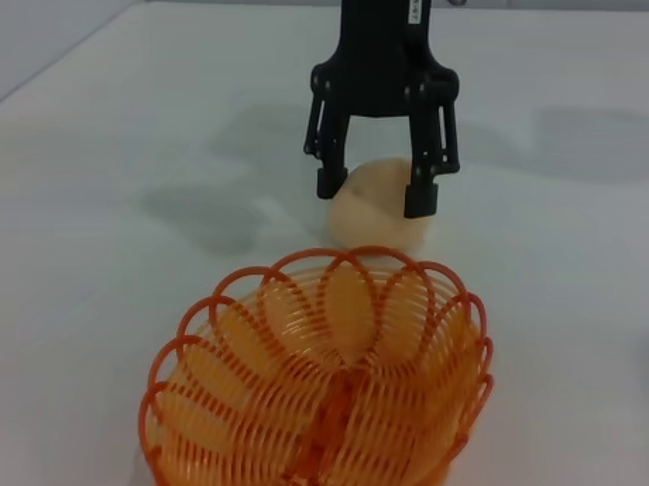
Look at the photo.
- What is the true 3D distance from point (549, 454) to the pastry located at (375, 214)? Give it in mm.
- approx 163 millimeters
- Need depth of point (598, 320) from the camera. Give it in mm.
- 446 millimeters.
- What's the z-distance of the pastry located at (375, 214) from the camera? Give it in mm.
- Estimated at 474 millimeters.
